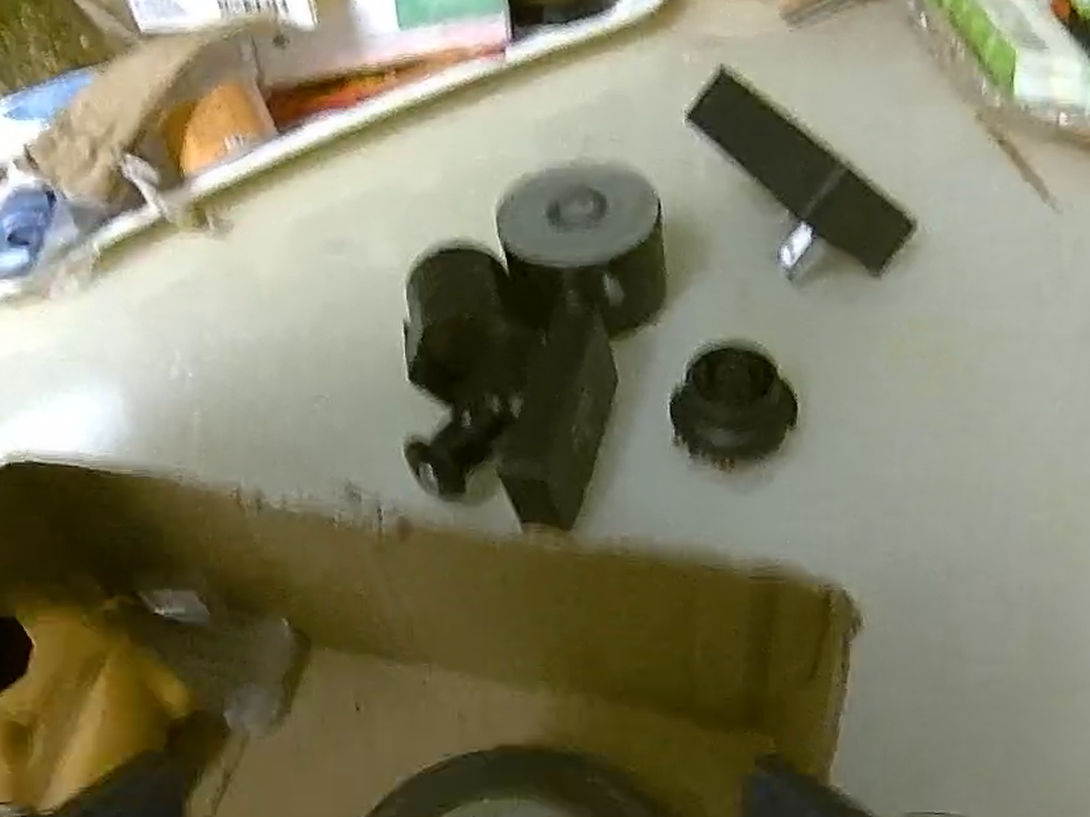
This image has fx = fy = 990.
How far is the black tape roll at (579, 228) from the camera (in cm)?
34.3
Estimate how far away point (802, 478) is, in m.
0.299
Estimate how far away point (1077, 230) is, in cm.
33.6
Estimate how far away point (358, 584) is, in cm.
25.8
